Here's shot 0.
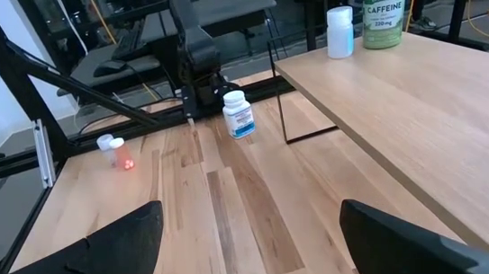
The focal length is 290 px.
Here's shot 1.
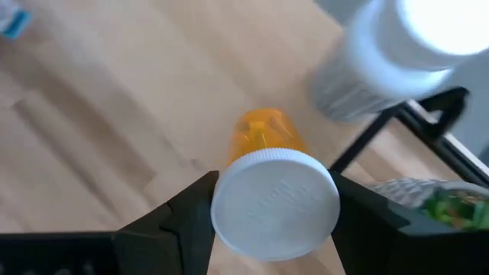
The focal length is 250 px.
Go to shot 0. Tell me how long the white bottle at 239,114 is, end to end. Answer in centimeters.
Somewhere around 9.1cm.
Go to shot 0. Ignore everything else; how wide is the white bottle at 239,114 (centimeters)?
It's about 5.5cm across.
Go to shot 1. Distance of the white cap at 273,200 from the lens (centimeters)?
That's 8.0cm.
